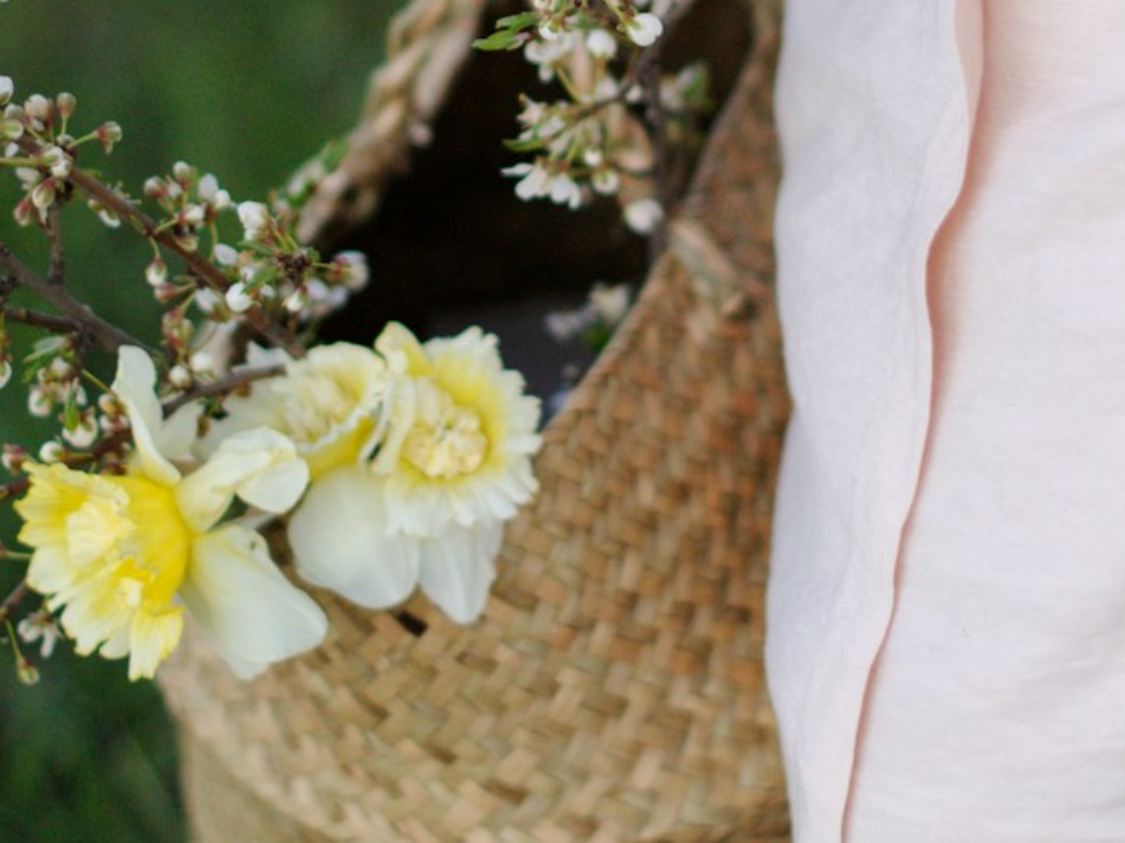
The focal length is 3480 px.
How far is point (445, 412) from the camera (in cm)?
88.4
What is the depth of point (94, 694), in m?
1.307
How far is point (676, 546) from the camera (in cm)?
98.6
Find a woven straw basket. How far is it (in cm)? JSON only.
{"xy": [605, 618], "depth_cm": 96.8}
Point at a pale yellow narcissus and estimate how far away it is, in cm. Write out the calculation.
Pixel: (168, 541)
Edges: (36, 465), (317, 642)
Apparent size = √((317 - 36)² + (642 - 465)²) = 332 px
Physical size ≈ 8.2 cm
Distance = focal length · physical size / apparent size = 3480 · 8.2 / 332 = 86.0 cm
